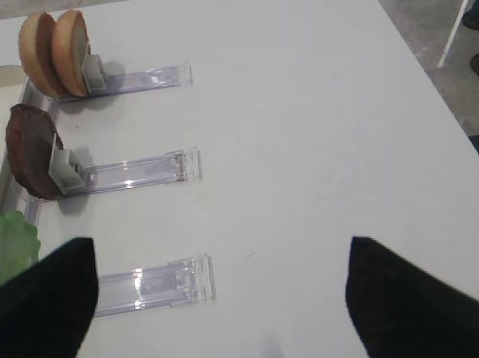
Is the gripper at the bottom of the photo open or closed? The gripper is open.
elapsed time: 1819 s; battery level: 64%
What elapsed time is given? 1819 s
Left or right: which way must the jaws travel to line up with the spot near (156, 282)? Left.
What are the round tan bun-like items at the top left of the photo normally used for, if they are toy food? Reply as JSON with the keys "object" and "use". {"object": "toy burger buns", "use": "pretend play, such as building a toy burger"}
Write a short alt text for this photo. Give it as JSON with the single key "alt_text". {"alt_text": "Dark gripper fingers over a white table with clear plastic rails and toy-like burger pieces along the left side"}
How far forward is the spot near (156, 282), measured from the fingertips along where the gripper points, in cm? 17.7 cm.
